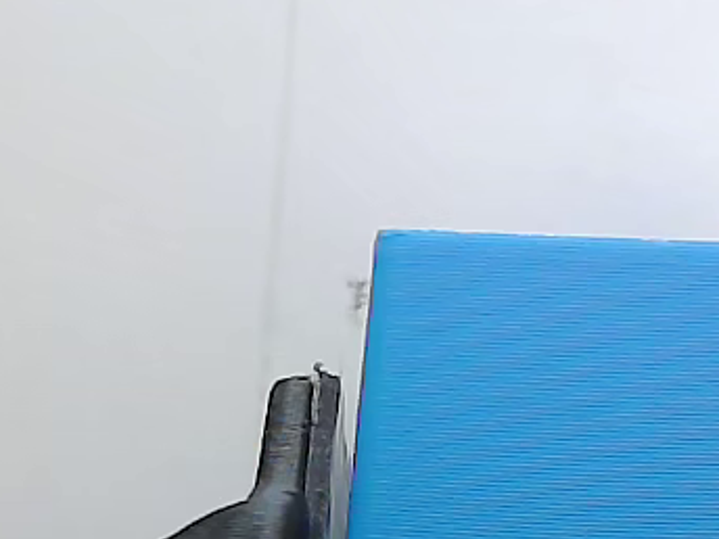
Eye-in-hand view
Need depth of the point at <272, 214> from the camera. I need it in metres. 0.177
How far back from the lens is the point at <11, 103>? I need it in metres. 0.186
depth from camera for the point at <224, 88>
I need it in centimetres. 18.3
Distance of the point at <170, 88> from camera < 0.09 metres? No.
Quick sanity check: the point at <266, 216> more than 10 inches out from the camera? No.
